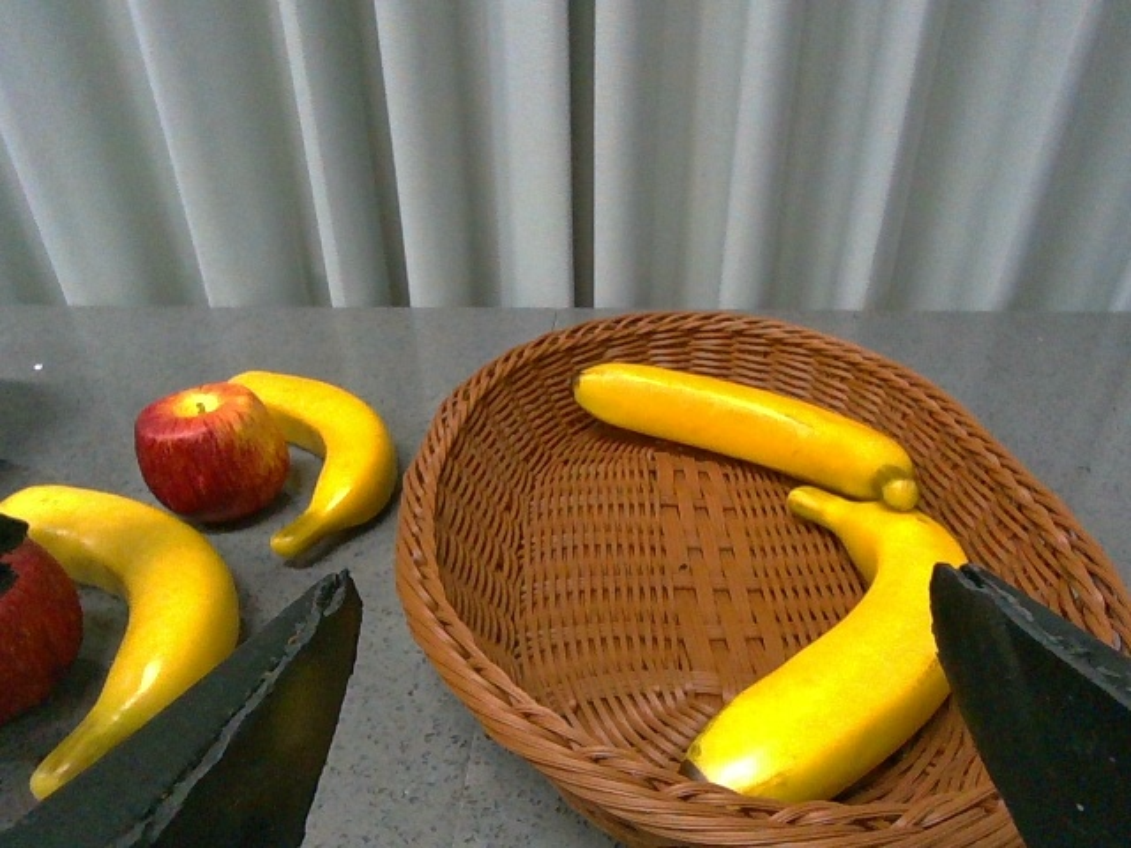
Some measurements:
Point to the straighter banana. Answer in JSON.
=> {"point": [743, 426]}
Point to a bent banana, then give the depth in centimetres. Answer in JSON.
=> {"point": [850, 672], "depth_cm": 22}
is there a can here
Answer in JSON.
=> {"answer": false}
